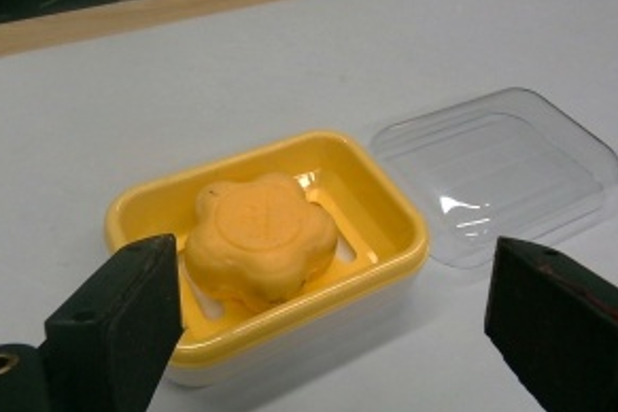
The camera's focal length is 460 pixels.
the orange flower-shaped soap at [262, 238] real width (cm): 6
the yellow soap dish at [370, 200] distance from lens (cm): 23
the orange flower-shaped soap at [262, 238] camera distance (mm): 183
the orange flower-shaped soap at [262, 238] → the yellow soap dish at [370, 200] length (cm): 7
